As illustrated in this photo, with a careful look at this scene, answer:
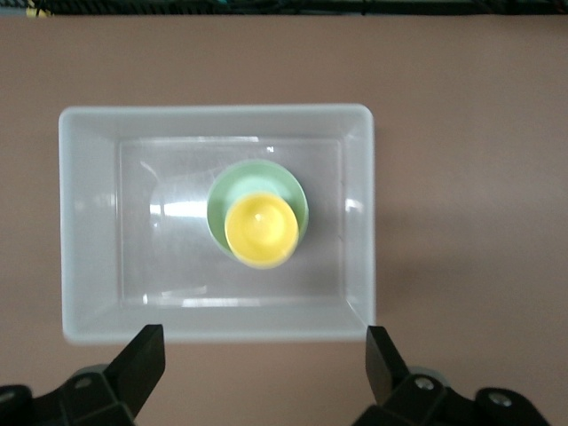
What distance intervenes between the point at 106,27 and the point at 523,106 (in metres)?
0.56

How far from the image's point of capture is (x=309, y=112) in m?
0.36

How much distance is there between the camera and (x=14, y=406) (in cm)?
9.6

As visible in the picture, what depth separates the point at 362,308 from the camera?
0.38 metres

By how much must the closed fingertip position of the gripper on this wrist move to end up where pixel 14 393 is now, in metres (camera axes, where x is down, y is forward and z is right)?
(-0.010, -0.063, -0.070)

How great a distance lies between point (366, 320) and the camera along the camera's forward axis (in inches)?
14.31

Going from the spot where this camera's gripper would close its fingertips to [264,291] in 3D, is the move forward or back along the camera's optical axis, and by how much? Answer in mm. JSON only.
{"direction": "forward", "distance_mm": 292}

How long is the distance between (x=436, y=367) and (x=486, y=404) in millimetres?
419

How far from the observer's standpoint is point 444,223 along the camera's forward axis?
0.46 meters

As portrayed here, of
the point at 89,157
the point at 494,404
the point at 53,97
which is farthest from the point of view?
the point at 53,97

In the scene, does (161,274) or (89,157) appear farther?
(161,274)

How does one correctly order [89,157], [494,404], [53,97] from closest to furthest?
[494,404]
[89,157]
[53,97]

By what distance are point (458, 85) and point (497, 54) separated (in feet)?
0.22

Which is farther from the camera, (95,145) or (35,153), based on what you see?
(35,153)

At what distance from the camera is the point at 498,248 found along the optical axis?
0.46m

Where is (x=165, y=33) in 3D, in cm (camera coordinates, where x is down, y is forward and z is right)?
(-24.1, 44.8, -15.9)

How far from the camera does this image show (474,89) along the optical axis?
1.492ft

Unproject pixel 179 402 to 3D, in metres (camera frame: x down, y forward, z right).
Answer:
(0.247, 0.454, -0.142)

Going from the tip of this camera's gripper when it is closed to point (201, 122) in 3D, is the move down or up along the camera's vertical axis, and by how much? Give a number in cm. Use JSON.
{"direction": "up", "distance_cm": 16.9}

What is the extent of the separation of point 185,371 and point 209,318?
108 millimetres

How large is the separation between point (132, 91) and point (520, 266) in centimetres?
56.5

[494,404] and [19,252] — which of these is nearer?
[494,404]

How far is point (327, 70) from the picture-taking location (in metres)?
0.45

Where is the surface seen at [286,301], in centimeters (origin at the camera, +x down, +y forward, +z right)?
(11.2, 45.7, -0.1)

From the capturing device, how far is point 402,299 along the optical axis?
0.46m

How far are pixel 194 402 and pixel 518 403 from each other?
451 mm

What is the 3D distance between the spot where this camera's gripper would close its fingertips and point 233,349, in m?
0.32
